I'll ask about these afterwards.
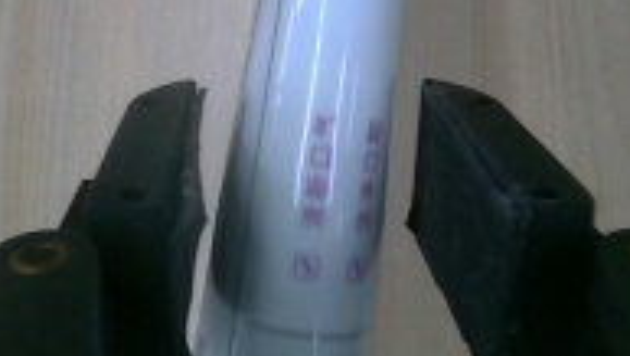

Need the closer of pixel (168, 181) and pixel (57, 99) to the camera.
Pretty sure it's pixel (168, 181).
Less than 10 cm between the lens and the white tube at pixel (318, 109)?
Yes
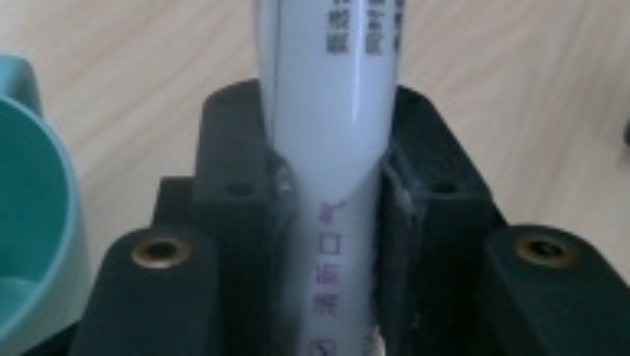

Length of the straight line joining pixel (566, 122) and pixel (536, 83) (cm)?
About 2.6 cm, straight-line.
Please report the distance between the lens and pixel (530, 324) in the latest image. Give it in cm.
The depth is 6.6 cm.
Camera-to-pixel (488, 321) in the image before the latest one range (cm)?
The depth is 8.0 cm.
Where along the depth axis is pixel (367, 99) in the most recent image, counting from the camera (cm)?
8.5 cm, roughly.
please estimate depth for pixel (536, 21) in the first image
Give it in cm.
I'd estimate 16.5 cm.
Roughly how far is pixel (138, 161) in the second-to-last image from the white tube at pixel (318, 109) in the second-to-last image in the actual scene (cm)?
It's about 2.3 cm.
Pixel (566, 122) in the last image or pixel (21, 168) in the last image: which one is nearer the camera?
Pretty sure it's pixel (21, 168) in the last image.
